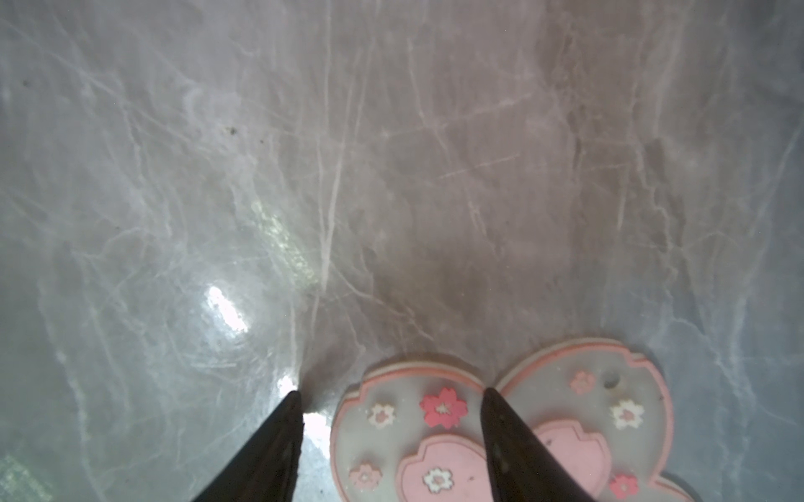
Q: Is the pink flower at (445, 408) left or right of the robot hand? Return JSON.
A: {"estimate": "right"}
Q: the depth at the pink flower at (445, 408) in centimetres? Return JSON.
A: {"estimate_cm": 9.8}
